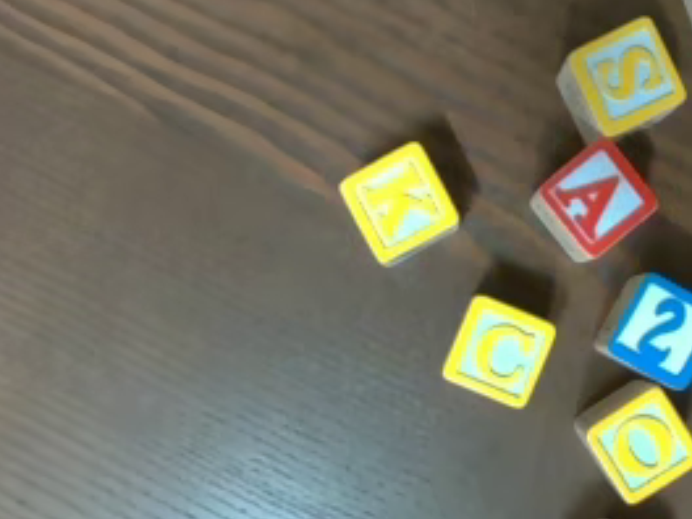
Prompt: How wide should I open the fingers to get around the yellow block near 397,200? (in centimeters)
Response: Probably around 3.0 cm.

Prompt: What's the distance from my viewpoint to the blue-lettered cube near 667,323? (in centimeters)
Response: It's 27.7 cm away.

